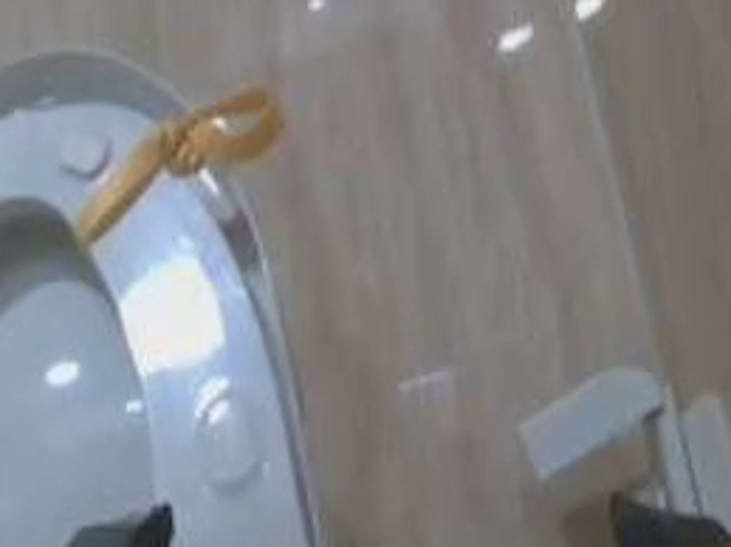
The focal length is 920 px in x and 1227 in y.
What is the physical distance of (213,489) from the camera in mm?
504

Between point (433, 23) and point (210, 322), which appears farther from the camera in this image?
point (433, 23)

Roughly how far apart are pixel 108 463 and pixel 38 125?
0.639ft

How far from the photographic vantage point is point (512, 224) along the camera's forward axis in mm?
866

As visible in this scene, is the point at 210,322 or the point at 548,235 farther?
the point at 548,235

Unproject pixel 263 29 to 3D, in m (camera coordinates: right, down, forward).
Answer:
(-0.101, -0.184, 0.918)

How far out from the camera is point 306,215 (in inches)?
34.91

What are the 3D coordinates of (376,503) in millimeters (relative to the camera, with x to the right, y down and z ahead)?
(11, 157, 840)

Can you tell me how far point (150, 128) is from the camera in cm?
62.6

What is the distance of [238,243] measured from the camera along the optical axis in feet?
1.863

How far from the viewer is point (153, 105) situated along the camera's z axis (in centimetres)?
64.1

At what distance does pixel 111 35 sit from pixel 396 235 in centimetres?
33.0

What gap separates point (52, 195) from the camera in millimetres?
621

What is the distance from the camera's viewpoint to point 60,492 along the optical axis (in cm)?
58.9

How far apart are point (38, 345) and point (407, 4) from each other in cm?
45.6

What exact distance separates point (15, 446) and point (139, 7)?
1.435 ft

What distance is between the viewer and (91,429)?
594mm

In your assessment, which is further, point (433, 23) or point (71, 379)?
point (433, 23)

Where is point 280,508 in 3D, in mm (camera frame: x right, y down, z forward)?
(-45, 94, 492)

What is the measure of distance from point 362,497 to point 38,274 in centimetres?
34.2

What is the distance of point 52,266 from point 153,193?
9.2 centimetres
